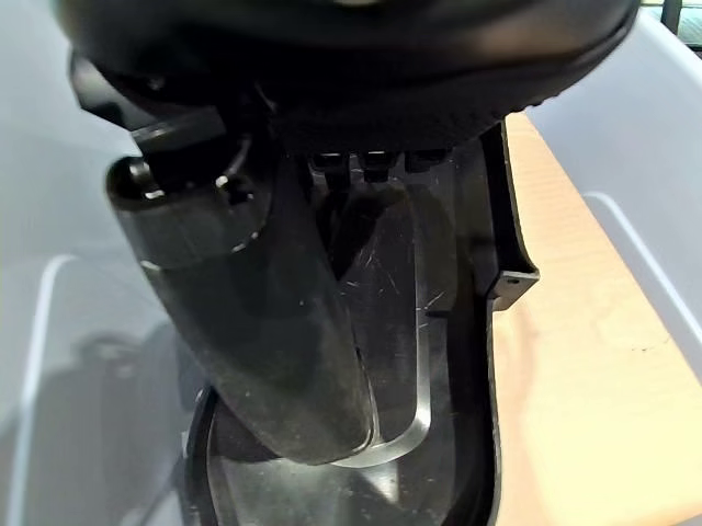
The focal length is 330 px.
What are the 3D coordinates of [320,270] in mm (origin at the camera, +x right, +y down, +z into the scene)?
(-6, -1, 67)

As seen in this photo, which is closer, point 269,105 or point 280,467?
point 269,105

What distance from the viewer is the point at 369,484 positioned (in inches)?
4.46

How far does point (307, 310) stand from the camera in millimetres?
65

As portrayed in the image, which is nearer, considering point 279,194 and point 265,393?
point 279,194

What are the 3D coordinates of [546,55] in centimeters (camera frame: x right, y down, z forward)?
(2.4, -2.7, 4.0)

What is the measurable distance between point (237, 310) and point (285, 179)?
2.4 centimetres

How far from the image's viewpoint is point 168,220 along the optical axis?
46 mm

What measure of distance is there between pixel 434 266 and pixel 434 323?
24mm

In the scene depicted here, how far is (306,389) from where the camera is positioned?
76 millimetres

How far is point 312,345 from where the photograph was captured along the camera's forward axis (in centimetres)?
6.9

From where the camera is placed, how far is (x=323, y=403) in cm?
8.1

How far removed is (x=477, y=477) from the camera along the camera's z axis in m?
0.115

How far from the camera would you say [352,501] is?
0.368 ft

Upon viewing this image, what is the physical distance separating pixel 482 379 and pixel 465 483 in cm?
3.6

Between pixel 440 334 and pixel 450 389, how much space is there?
0.068 ft

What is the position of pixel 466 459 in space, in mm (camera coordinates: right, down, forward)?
(41, 65, 116)

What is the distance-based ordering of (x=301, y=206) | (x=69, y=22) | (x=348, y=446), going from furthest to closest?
1. (x=348, y=446)
2. (x=301, y=206)
3. (x=69, y=22)

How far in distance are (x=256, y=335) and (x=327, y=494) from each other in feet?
0.269

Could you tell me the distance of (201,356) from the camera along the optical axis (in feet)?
0.214

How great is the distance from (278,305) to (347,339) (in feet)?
0.084

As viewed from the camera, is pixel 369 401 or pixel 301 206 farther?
pixel 369 401

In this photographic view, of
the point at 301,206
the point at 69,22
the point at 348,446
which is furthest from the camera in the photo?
the point at 348,446
